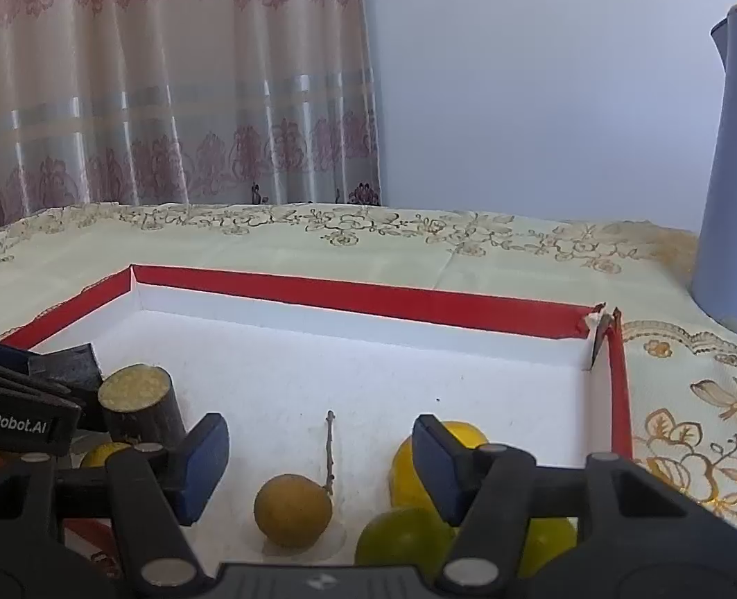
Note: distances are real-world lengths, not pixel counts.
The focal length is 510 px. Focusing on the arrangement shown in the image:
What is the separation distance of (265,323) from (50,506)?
26.0 cm

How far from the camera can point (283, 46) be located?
111.1 centimetres

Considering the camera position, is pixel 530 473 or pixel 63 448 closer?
pixel 530 473

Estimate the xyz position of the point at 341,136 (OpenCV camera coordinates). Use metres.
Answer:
(-0.066, -0.425, 1.302)

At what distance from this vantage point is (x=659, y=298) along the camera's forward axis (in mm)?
349

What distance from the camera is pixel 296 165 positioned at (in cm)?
123.3

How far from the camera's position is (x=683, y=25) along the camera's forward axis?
2.367 feet

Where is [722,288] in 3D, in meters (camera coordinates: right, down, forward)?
(0.257, -0.007, 0.309)

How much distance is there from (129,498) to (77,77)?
38.51 inches

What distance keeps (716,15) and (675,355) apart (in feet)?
2.63

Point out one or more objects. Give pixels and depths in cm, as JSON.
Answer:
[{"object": "small brown longan", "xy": [292, 511], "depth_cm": 16.4}, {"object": "loose twig", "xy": [328, 445], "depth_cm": 22.1}]

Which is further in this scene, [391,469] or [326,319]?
[326,319]

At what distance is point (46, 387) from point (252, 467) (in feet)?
0.31

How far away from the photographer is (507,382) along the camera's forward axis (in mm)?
256

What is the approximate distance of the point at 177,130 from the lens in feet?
3.11

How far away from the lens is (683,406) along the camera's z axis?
0.23m

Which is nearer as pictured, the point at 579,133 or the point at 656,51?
the point at 656,51

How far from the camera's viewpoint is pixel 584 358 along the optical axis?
0.26 m
